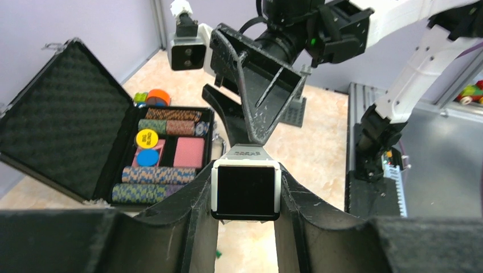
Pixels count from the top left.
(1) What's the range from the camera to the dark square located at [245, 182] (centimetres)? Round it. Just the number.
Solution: 10
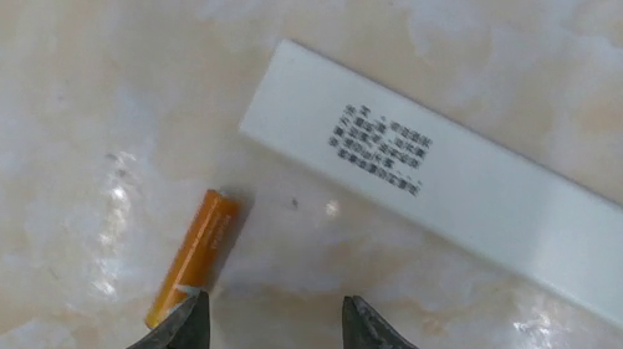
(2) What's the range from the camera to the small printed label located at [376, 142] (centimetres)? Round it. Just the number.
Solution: 15
